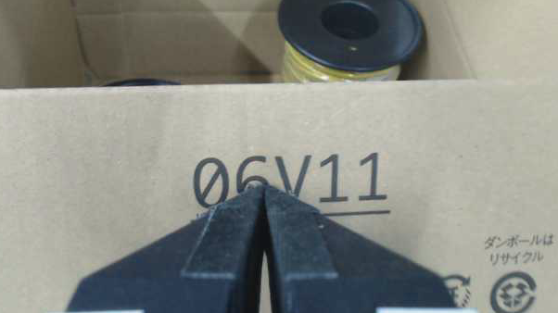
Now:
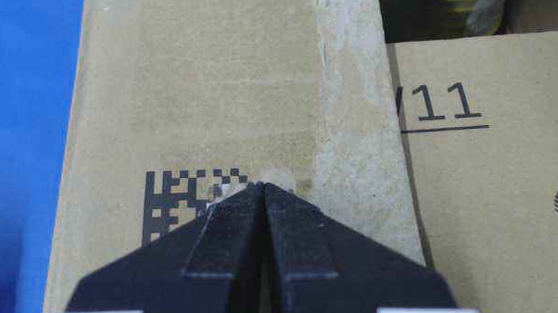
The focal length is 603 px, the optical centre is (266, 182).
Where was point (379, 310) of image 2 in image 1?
on the gripper
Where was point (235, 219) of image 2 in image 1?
on the gripper
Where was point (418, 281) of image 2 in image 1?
on the gripper
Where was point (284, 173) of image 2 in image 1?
hidden
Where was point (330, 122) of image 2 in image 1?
hidden
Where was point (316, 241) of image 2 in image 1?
on the gripper
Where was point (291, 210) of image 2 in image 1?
on the gripper
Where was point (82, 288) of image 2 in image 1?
on the gripper
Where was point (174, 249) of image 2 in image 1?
on the gripper
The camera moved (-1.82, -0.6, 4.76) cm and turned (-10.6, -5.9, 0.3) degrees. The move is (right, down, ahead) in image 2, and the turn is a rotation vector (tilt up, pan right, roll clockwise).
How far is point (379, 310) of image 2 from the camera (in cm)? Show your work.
Same point in image 1: it moves with the camera, so can't triangulate
Depth ≈ 8.4 cm
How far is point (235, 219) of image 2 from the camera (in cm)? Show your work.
Same point in image 1: it moves with the camera, so can't triangulate
Depth ≈ 12.9 cm
